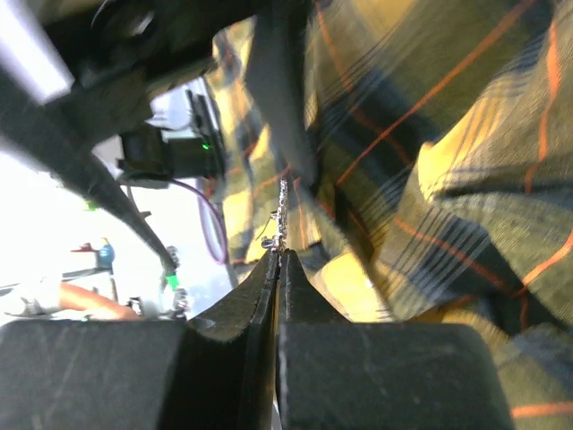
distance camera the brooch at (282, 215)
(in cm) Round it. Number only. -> 15
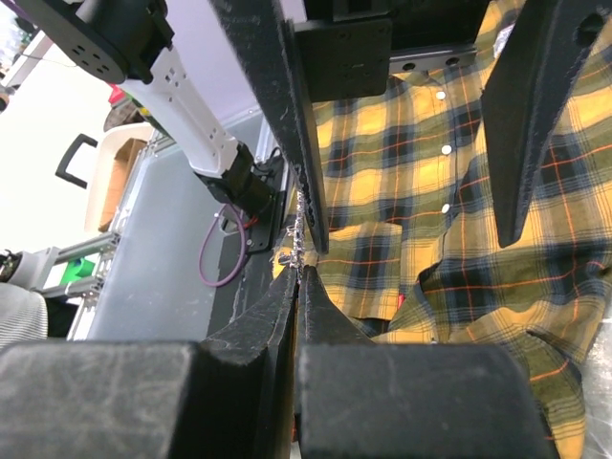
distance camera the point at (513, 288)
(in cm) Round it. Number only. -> 38
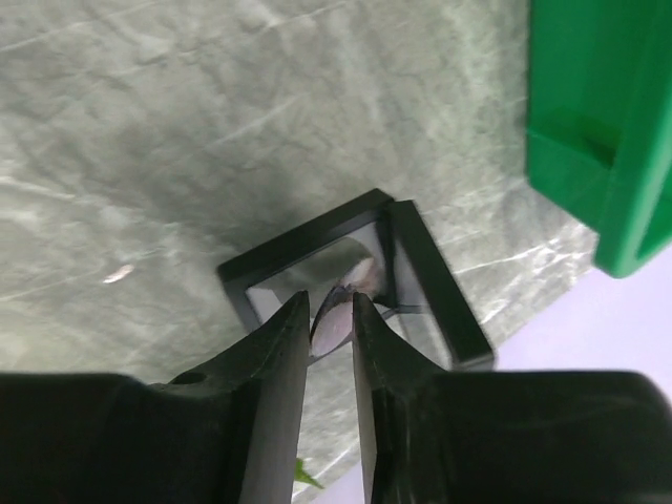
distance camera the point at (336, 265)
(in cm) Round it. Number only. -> 16
